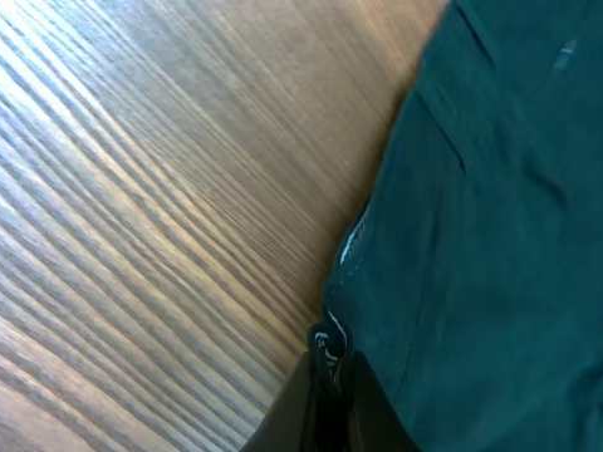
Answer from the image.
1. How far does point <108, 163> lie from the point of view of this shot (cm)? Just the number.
17.2
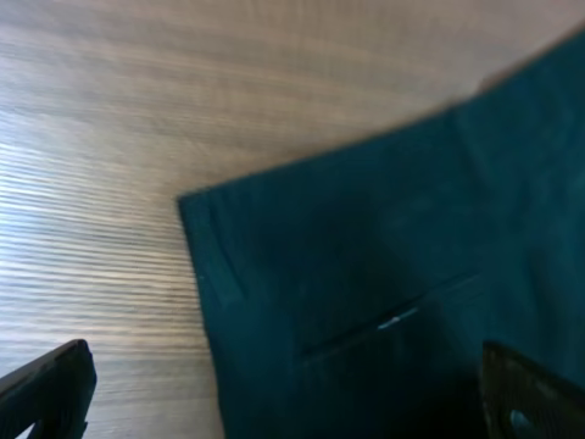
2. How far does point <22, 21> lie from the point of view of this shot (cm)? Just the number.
16.5
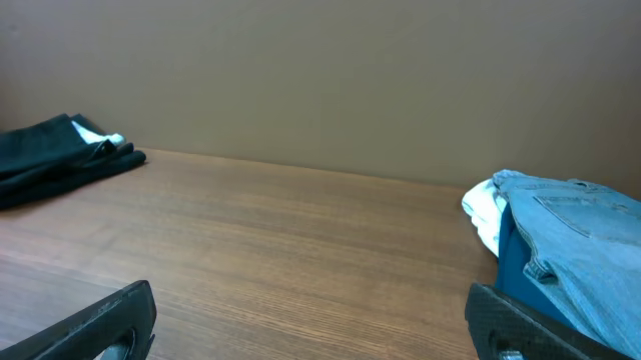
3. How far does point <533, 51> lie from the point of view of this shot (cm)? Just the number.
47.5
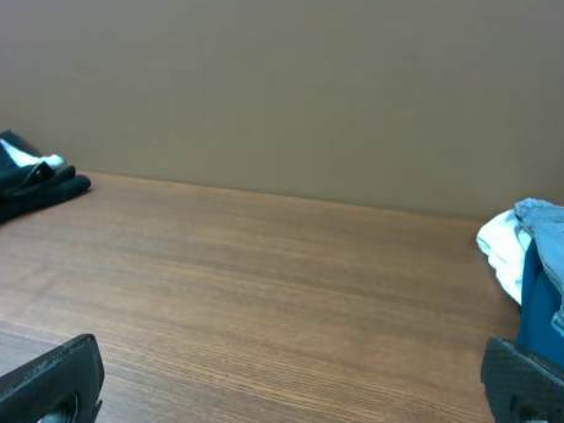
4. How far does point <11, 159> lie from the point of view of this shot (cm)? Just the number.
68.7
